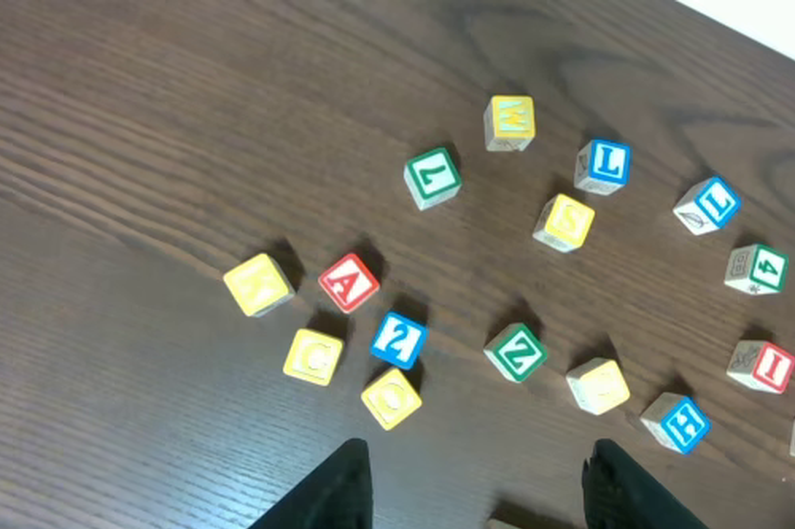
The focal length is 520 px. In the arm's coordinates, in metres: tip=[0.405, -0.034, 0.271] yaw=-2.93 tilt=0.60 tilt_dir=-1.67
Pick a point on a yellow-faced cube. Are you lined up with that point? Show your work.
Yellow-faced cube: pixel (391, 397)
Going straight down, the gripper lands at: (393, 378)
Gap right in the picture ≈ -0.001 m
Gap up in the picture ≈ -0.013 m
Picture right, in the arm's axes = (cos(yaw), sin(yaw)) = (cos(-2.93), sin(-2.93)) = (-0.978, -0.210)
Picture up, in the arm's axes = (-sin(yaw), cos(yaw)) = (0.210, -0.978)
Move = gap right × picture right + gap up × picture up = -0.001 × (-0.978, -0.210) + (-0.013) × (0.210, -0.978) = (-0.002, 0.013) m
New position = tip + move = (0.405, -0.034) + (-0.002, 0.013) = (0.403, -0.021) m
Distance to move = √((-0.002)² + 0.013²) = 0.013 m
Lined up (within 0.02 m)? 0.013 < 0.02, so yes
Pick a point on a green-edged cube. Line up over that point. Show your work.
Green-edged cube: pixel (433, 181)
Going straight down, the gripper lands at: (393, 378)
Gap right in the picture ≈ 0.023 m
Gap up in the picture ≈ 0.132 m
Picture right, in the arm's axes = (cos(yaw), sin(yaw)) = (cos(-2.93), sin(-2.93)) = (-0.978, -0.210)
Picture up, in the arm's axes = (-sin(yaw), cos(yaw)) = (0.210, -0.978)
Move = gap right × picture right + gap up × picture up = 0.023 × (-0.978, -0.210) + 0.132 × (0.210, -0.978) = (0.005, -0.134) m
New position = tip + move = (0.405, -0.034) + (0.005, -0.134) = (0.410, -0.168) m
Distance to move = √(0.005² + (-0.134)²) = 0.134 m
Already lined up (within 0.02 m)? 0.134 ≥ 0.02, so no
